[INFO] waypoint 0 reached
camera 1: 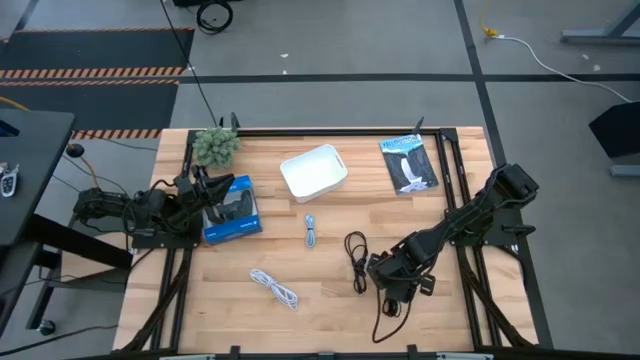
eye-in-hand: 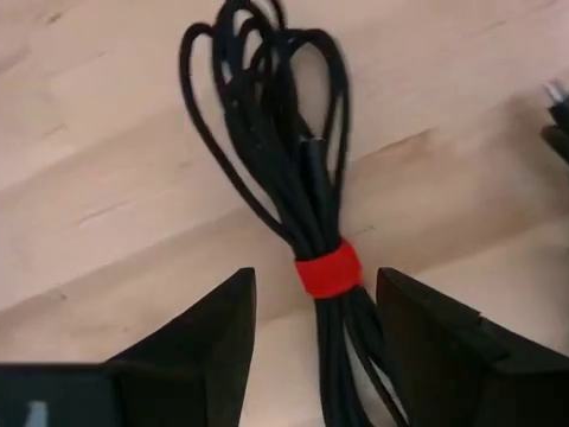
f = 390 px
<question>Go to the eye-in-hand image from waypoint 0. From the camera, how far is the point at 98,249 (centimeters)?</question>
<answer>14.6</answer>
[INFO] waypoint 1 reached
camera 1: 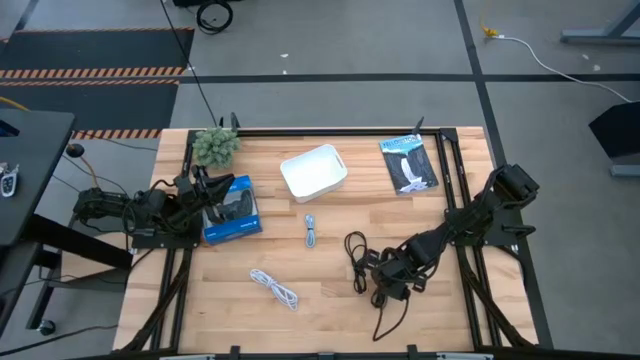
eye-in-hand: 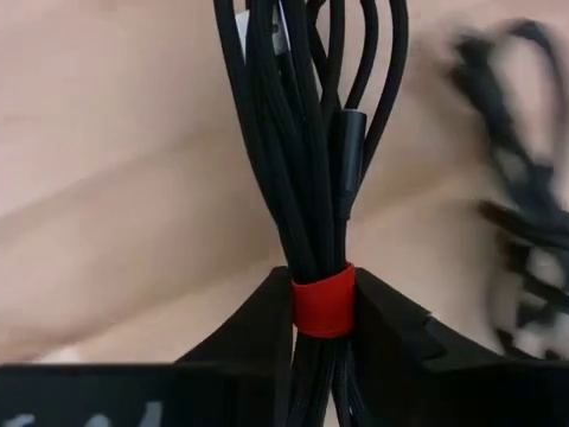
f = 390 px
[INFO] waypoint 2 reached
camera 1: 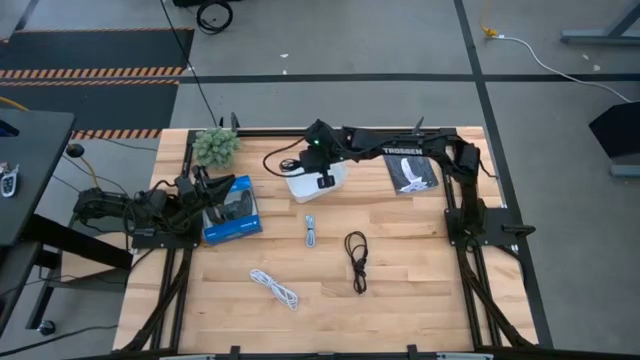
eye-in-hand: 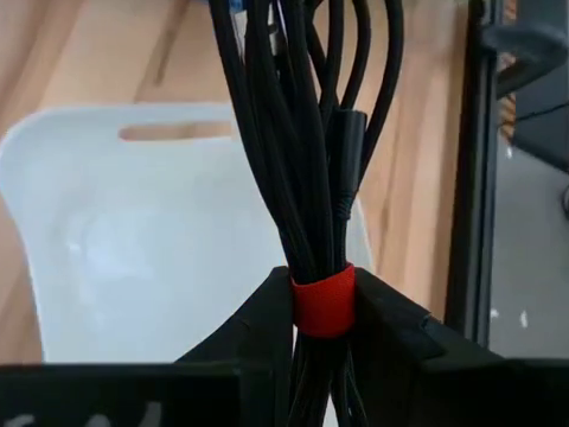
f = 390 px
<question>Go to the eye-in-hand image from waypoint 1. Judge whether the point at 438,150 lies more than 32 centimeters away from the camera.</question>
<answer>No.</answer>
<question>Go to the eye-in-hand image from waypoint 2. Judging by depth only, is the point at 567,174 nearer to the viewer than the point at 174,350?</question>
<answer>No.</answer>
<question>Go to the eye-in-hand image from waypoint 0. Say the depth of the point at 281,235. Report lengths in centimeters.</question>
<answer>13.5</answer>
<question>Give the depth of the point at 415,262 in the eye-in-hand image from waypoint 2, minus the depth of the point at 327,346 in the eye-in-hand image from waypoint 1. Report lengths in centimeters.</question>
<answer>19.7</answer>
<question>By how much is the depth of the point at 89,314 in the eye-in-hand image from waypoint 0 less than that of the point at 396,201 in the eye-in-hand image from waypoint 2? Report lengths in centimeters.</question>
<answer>14.0</answer>
